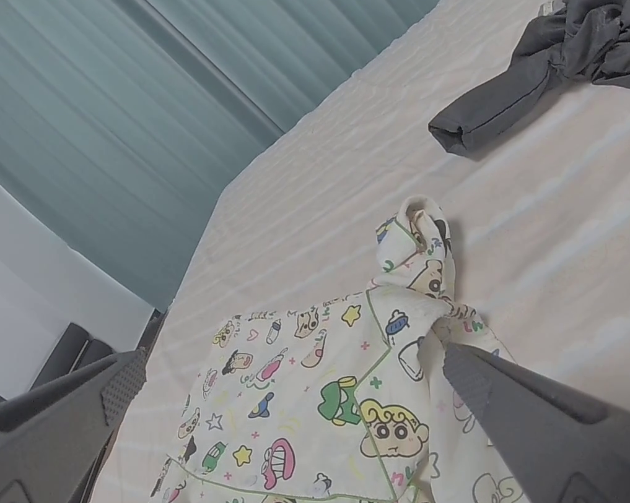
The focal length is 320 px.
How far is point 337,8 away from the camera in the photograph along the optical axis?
3.623ft

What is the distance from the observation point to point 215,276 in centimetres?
76.5

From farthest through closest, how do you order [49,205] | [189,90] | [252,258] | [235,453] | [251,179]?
[49,205]
[189,90]
[251,179]
[252,258]
[235,453]

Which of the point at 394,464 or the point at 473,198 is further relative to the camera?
the point at 473,198

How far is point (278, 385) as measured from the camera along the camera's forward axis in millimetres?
367

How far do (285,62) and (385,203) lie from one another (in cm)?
111.8

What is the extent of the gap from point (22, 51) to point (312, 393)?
81.82 inches

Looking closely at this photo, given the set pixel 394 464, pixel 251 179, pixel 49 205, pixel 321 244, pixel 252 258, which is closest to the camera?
pixel 394 464

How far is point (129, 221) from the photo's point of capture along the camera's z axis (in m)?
1.804

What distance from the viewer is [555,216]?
24.8cm

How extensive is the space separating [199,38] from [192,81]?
0.676 ft

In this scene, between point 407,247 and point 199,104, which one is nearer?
point 407,247

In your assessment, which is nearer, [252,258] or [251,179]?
[252,258]

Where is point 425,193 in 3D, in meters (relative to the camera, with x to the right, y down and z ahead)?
(0.145, -0.072, 0.402)

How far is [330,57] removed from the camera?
123.6 cm

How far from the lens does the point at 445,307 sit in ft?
0.709

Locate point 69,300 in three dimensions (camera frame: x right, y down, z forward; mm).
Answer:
(-1587, 380, 1764)

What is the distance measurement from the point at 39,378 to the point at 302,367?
1.999 m

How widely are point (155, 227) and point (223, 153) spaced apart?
699 mm

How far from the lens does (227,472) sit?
315 millimetres

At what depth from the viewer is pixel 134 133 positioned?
4.713 feet

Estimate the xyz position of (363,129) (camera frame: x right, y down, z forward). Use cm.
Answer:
(11.2, -26.5, 67.1)

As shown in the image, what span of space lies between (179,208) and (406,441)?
5.873 ft
